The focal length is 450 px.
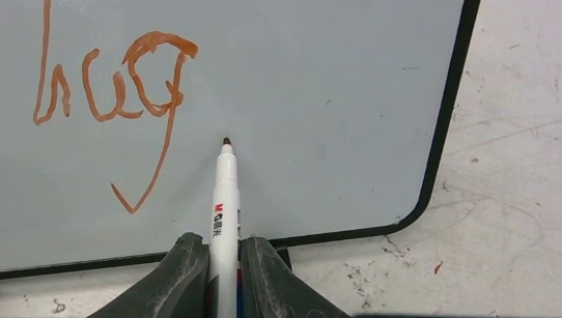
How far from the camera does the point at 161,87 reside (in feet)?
0.550

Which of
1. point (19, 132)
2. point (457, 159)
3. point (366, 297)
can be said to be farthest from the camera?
point (457, 159)

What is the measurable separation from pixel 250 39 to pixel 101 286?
0.148 m

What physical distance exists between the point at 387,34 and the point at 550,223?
17.3cm

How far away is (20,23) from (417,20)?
140 millimetres

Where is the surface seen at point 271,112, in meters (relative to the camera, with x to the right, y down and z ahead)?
(-0.004, -0.018, 0.182)

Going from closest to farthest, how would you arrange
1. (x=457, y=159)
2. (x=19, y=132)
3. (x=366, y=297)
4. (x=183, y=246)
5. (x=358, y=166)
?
1. (x=183, y=246)
2. (x=19, y=132)
3. (x=358, y=166)
4. (x=366, y=297)
5. (x=457, y=159)

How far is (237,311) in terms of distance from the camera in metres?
0.111

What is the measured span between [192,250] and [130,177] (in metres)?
0.081

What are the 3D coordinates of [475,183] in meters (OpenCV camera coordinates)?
(0.115, 0.015, 0.282)

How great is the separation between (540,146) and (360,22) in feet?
0.638

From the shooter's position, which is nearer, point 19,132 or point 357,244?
point 19,132

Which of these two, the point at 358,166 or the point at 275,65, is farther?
the point at 358,166

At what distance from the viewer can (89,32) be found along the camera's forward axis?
15.2 centimetres

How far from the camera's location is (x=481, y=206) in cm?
27.3

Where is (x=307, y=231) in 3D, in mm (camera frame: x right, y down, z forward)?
(12, 36, 222)

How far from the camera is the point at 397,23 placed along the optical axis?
6.78 inches

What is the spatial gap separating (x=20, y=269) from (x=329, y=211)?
152mm

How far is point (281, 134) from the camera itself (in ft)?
0.616

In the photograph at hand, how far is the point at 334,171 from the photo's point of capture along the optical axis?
0.669ft

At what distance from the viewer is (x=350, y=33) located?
0.171m

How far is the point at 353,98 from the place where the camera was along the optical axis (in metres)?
0.185
